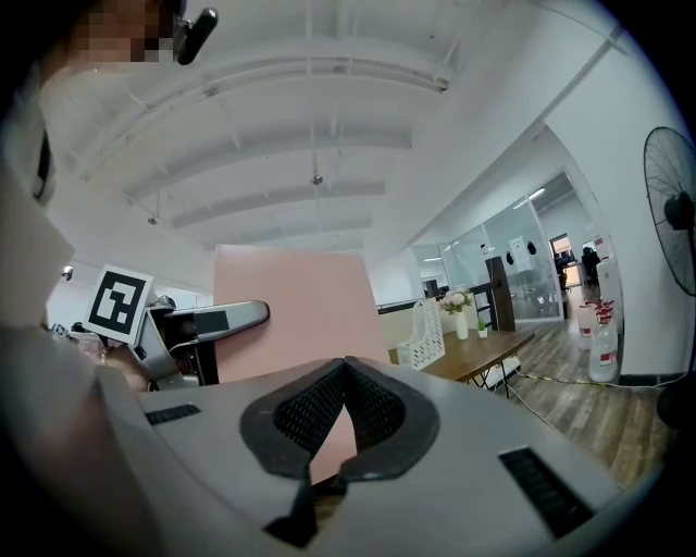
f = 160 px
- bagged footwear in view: 0
- pixel of the file holder: [421, 332]
